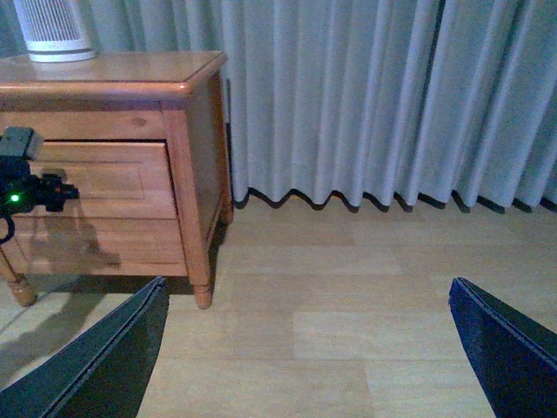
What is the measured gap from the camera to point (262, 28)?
0.92m

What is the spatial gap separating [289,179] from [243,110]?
282 mm

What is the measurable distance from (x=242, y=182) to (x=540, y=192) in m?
1.00

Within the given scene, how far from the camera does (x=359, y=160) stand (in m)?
1.09

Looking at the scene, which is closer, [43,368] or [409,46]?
[43,368]

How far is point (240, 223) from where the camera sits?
1.13m

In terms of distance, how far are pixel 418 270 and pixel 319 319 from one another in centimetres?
33.2

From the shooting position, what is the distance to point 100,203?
2.045ft

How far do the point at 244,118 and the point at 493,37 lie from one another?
0.70 metres

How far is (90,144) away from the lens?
56.8 centimetres

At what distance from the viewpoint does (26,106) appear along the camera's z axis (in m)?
0.54

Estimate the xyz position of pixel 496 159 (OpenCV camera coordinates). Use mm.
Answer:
(724, -177, 1143)

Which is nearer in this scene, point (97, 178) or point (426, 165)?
point (97, 178)

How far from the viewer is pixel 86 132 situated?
0.56 meters

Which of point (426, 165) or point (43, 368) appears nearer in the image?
point (43, 368)

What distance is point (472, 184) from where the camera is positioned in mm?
1159

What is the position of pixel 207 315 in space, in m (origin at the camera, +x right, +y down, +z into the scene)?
(-0.162, 0.234, 0.789)
